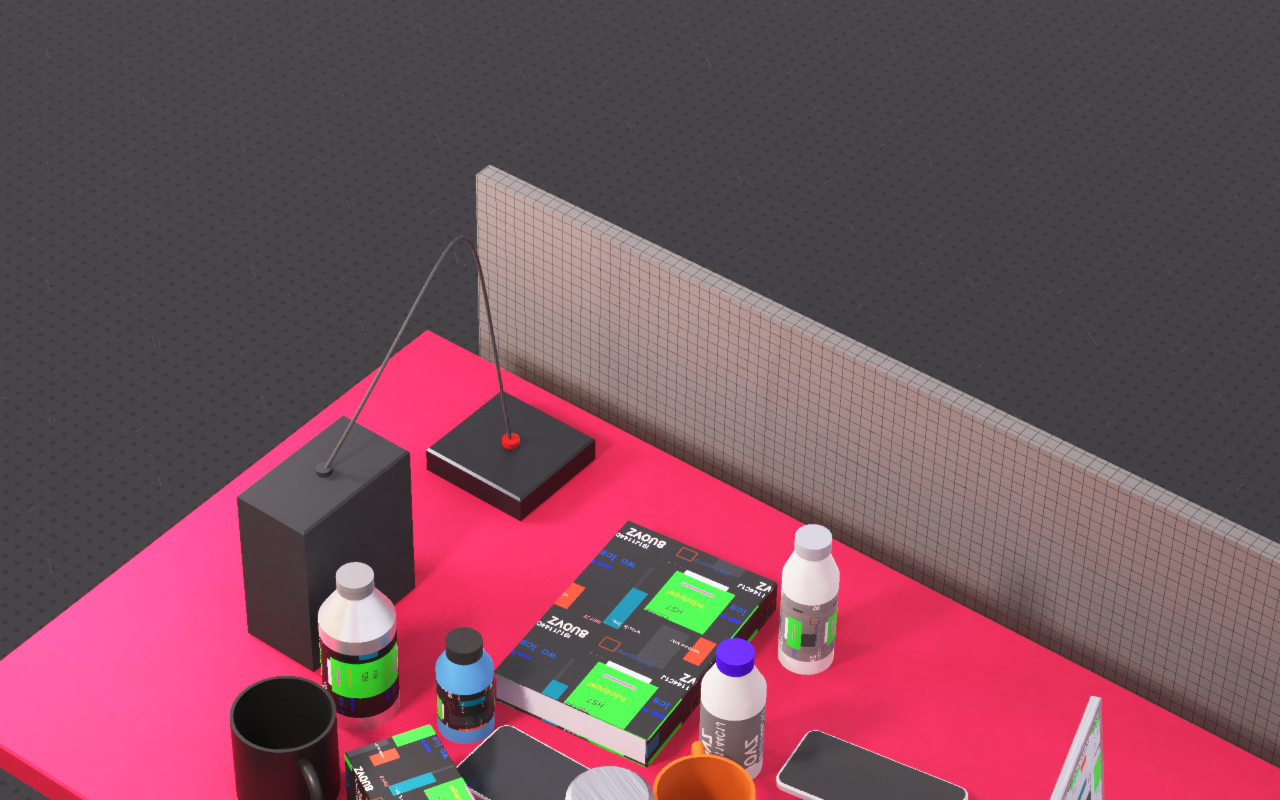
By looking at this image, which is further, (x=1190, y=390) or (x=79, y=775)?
(x=1190, y=390)

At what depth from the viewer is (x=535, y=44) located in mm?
4737

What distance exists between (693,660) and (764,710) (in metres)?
0.11

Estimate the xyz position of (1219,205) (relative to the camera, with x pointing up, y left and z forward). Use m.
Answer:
(0.258, -0.769, 4.479)

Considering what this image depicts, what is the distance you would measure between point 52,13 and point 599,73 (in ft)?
2.58

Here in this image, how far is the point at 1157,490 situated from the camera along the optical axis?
2.79 metres

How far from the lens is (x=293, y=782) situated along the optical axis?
8.606ft

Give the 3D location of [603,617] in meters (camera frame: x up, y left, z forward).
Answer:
(-0.180, 0.030, 2.790)

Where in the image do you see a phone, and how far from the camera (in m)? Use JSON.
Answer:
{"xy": [856, 774], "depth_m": 2.693}

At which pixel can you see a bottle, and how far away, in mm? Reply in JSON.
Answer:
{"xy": [734, 706], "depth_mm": 2636}

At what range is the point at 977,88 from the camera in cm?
467.3

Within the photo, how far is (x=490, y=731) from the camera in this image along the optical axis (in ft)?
8.96

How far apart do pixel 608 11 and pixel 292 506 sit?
2208mm

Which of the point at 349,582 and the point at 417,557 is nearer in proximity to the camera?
the point at 349,582

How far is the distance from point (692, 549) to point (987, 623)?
25.6cm

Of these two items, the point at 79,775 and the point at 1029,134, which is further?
the point at 1029,134

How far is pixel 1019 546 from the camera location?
2904 mm

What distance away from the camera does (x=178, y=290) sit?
430.9 cm

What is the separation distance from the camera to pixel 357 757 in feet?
8.62
